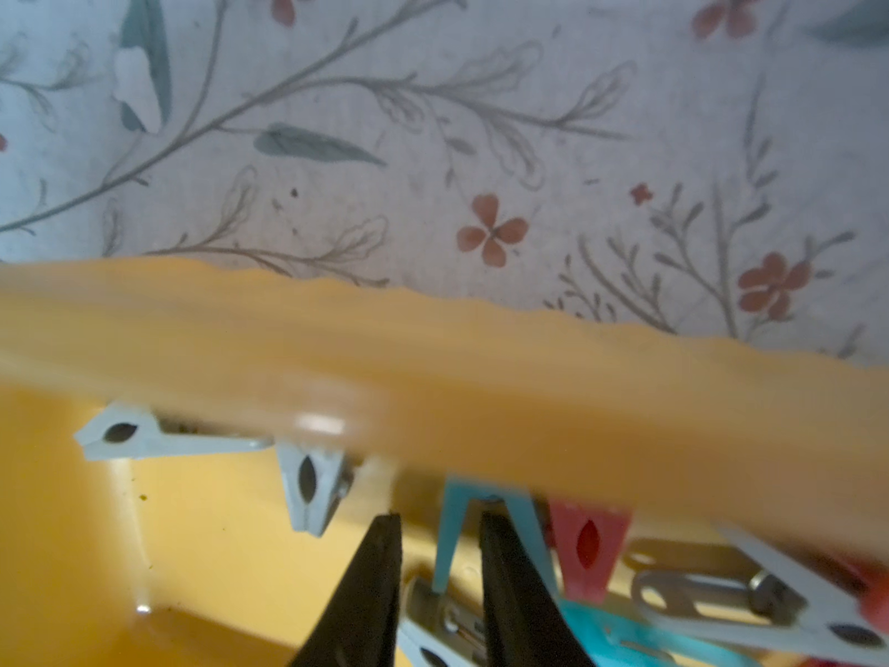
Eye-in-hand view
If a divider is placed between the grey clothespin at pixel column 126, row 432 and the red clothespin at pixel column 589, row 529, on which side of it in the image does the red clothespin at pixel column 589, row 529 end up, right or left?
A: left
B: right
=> B
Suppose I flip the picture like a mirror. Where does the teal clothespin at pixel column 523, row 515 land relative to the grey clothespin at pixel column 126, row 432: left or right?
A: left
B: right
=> A
